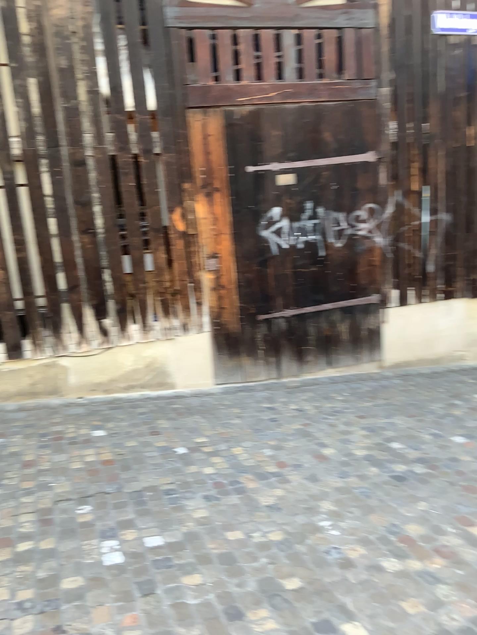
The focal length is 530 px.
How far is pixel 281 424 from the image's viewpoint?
13.8 ft

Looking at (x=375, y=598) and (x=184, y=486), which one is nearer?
(x=375, y=598)

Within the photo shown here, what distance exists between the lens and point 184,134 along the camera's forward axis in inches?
180

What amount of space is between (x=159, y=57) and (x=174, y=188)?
1.07 metres

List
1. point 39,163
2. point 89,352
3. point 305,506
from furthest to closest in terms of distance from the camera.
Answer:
point 89,352 → point 39,163 → point 305,506

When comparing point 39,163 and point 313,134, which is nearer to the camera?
point 39,163

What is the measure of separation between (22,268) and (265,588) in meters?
3.25

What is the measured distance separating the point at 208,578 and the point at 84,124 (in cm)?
356

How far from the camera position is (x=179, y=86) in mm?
4508

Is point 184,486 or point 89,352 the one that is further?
point 89,352

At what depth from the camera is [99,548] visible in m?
2.56

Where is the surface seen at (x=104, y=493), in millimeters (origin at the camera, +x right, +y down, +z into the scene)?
(-785, 1036, 3074)

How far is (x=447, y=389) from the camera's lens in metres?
4.95

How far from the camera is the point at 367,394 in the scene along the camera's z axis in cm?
487

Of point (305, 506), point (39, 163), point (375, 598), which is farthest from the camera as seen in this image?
point (39, 163)

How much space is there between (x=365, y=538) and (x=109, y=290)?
2.97m

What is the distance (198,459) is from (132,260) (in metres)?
1.93

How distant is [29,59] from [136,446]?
3123 mm

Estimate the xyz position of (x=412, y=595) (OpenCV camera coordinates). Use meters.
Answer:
(0.74, 1.21, 2.28)

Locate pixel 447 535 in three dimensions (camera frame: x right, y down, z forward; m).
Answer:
(1.07, 1.13, 2.71)

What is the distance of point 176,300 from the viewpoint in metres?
4.82

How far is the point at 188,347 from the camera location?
493cm

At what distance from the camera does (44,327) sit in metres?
4.52
